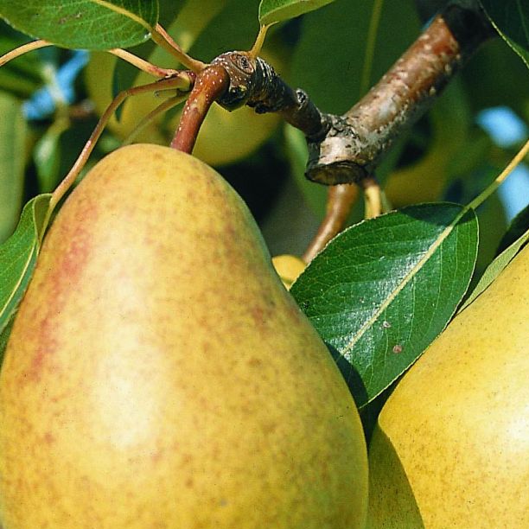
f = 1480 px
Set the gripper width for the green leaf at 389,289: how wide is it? 4.2 centimetres
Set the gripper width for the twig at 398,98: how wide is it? 1.3 centimetres
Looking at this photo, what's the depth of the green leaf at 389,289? 31.4 centimetres
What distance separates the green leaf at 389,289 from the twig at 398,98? 5.9 centimetres
